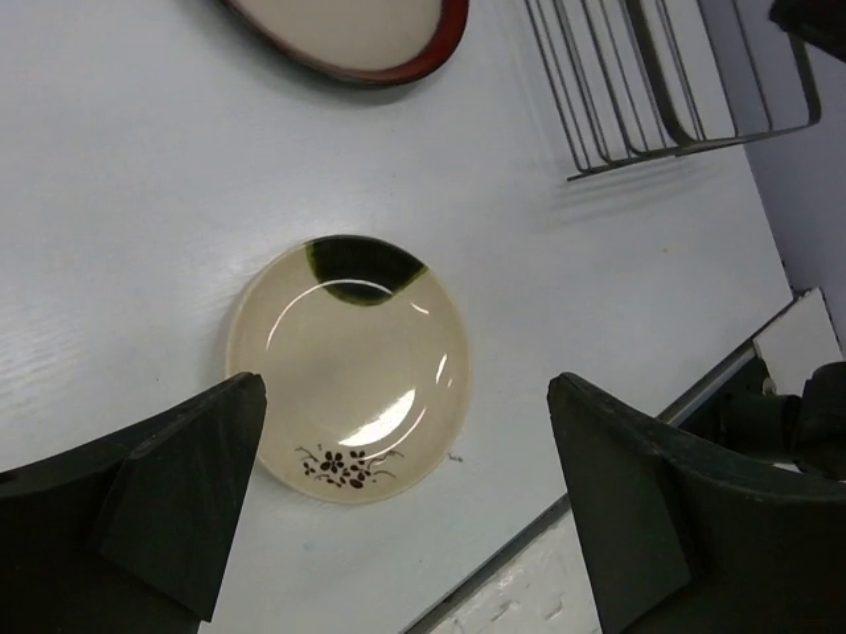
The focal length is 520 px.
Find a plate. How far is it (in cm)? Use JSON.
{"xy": [350, 330], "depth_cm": 30.6}
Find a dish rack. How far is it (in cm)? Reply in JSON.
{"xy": [653, 78], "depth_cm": 52.2}
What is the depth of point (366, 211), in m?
0.32
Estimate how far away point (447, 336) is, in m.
0.34
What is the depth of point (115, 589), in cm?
7.9
